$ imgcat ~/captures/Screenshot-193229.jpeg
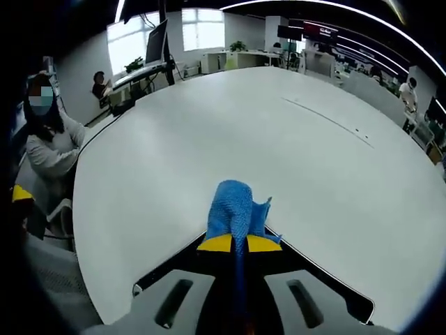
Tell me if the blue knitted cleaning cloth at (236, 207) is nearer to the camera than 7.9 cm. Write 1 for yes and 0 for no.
0
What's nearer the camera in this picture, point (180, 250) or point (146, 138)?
It looks like point (180, 250) is nearer.
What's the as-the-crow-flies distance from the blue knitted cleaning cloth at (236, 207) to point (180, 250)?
roughly 6.9 cm
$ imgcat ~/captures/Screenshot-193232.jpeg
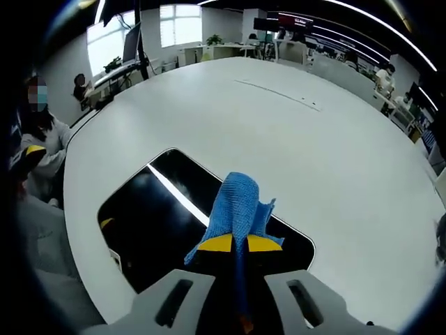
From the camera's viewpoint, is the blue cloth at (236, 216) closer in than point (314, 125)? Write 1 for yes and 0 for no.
1
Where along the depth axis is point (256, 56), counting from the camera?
Somewhere near 311.0 cm.
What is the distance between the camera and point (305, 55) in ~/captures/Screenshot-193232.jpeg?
About 117.6 cm from the camera.
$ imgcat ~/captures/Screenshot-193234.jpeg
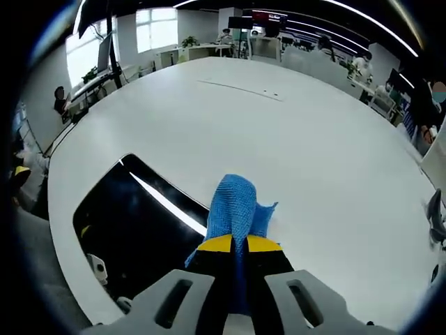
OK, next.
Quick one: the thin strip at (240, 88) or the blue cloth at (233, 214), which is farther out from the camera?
The thin strip is farther.
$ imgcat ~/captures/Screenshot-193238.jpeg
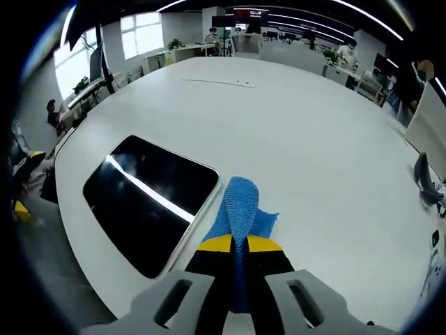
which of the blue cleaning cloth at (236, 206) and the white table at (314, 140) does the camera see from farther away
The white table is the more distant one.
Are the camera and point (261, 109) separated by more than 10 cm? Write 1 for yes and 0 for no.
1
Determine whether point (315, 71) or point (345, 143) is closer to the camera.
Point (345, 143), by the look of it.
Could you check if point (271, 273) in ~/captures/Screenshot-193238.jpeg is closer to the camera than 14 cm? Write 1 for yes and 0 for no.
1
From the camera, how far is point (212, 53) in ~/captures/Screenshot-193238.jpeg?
That's 316.1 cm.
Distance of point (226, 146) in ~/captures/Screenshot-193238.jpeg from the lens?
Maybe 21.9 cm.
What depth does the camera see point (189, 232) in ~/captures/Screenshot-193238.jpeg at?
The depth is 13.3 cm.
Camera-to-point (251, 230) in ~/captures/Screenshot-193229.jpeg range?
About 11.0 cm.
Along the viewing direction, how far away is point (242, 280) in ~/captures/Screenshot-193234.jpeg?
Approximately 7.2 cm.
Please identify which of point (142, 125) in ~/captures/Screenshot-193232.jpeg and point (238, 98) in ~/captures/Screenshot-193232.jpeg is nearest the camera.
Point (142, 125) in ~/captures/Screenshot-193232.jpeg is closest.
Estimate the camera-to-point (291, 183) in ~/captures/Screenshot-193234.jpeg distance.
The depth is 16.9 cm.
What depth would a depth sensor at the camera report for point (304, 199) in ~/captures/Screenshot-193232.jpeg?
Maybe 15.2 cm.
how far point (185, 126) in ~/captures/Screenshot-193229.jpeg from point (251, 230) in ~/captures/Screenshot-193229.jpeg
Estimated: 22.9 cm.
